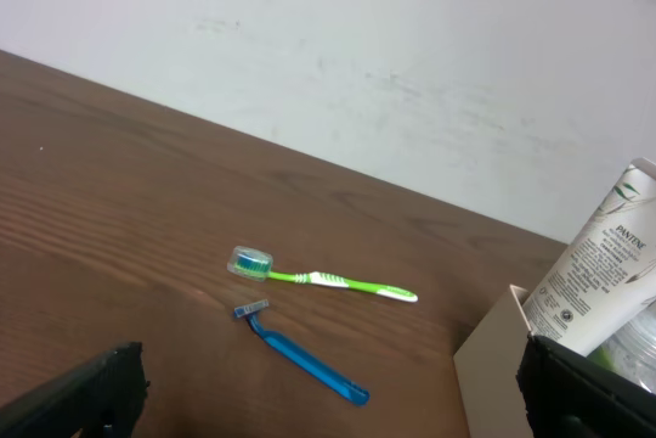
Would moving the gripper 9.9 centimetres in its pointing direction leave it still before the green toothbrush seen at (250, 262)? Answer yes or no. Yes
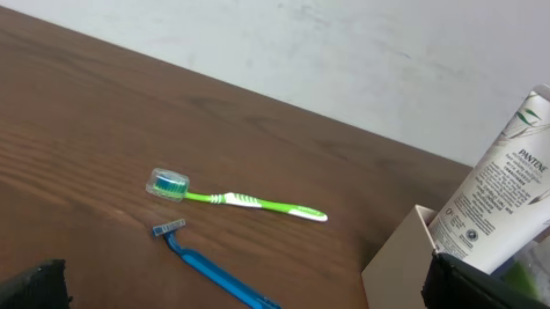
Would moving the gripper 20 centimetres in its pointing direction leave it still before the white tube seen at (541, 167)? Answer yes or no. No
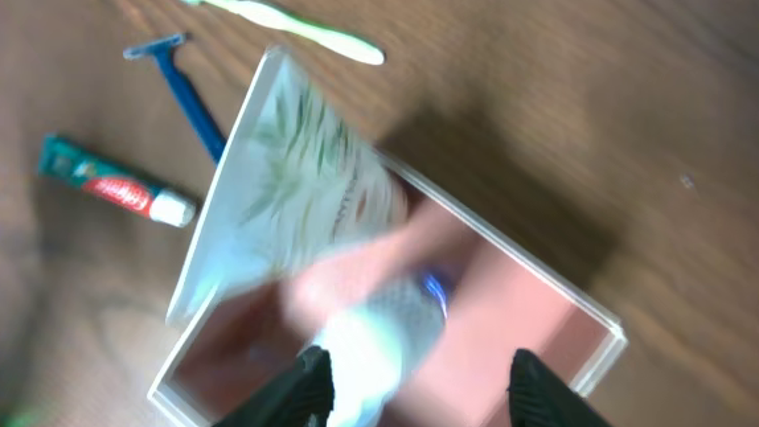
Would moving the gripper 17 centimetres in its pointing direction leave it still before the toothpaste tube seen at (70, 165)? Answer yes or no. Yes
